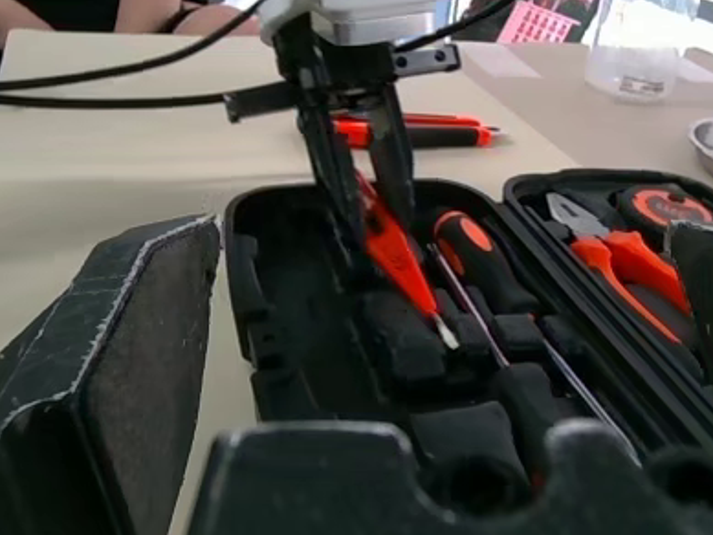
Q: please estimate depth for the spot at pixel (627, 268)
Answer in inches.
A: 13.6 inches.
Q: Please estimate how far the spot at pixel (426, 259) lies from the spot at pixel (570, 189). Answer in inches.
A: 5.1 inches.
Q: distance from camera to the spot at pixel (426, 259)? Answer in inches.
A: 13.7 inches.
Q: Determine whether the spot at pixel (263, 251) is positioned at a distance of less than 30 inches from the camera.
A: Yes.
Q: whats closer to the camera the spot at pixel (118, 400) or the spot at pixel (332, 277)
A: The spot at pixel (118, 400).
